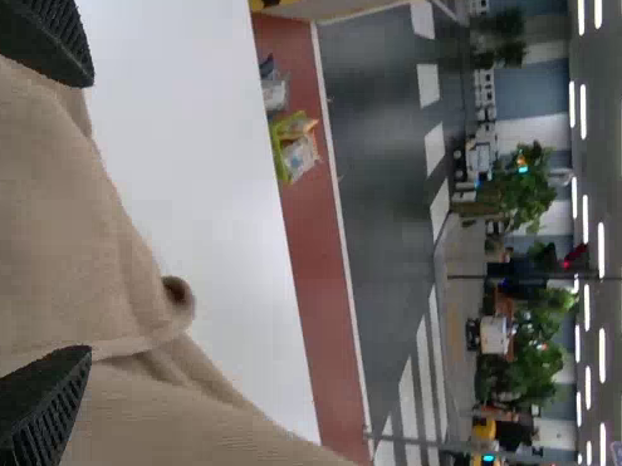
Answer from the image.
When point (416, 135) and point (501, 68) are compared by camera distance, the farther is point (501, 68).
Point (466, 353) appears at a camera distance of 8.9 m.
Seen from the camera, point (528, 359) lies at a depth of 10.4 m.
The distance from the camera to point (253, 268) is 0.5 m.
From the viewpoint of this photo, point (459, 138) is 10.2 m away.
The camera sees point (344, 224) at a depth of 3.4 m.
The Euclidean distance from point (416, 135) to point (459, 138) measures 4.7 m.
